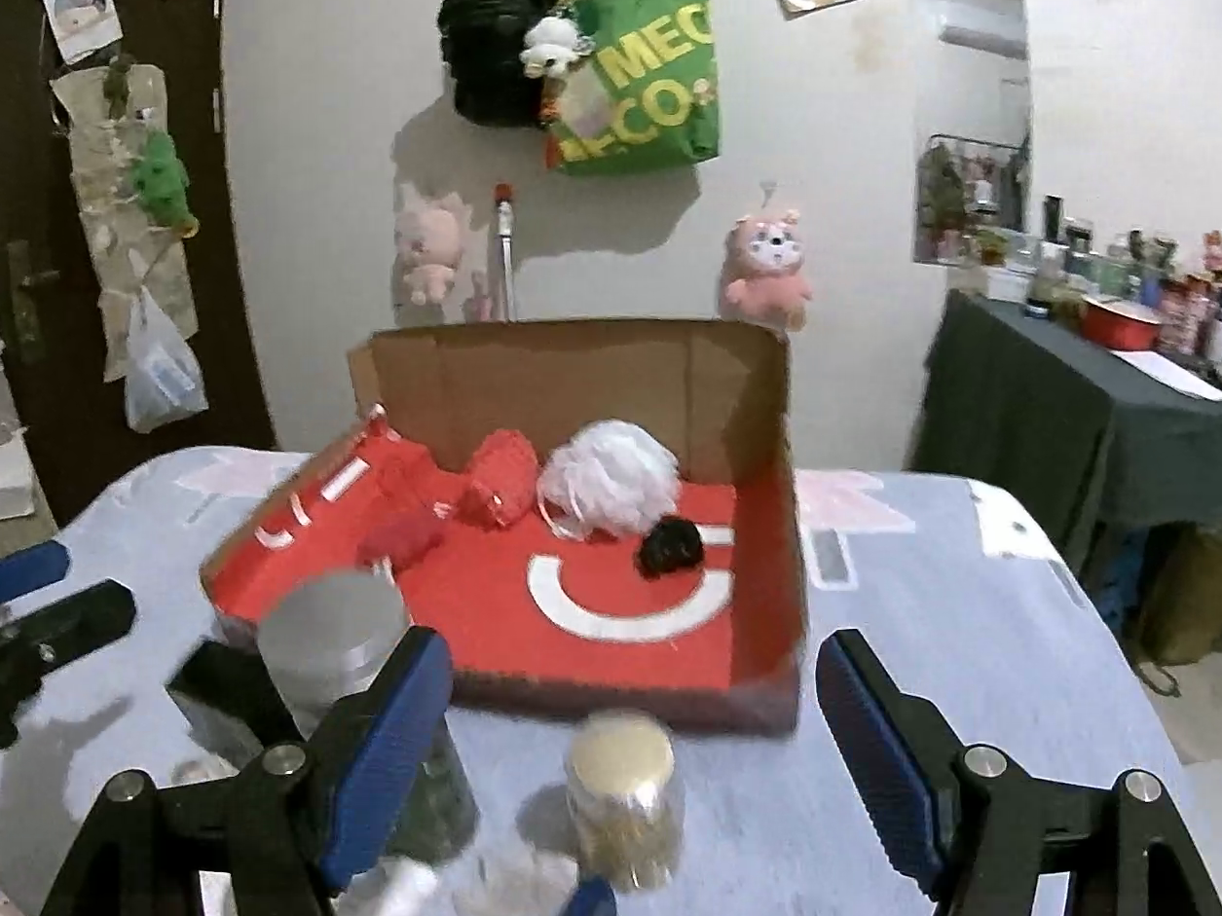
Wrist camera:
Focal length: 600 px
**what depth is the red puff at (501, 471) at
Tell me briefly.**
Estimated at 442mm.

**What gripper opening do I need for the red puff at (501, 471)? Tell me briefly.**
Looks like 56mm.

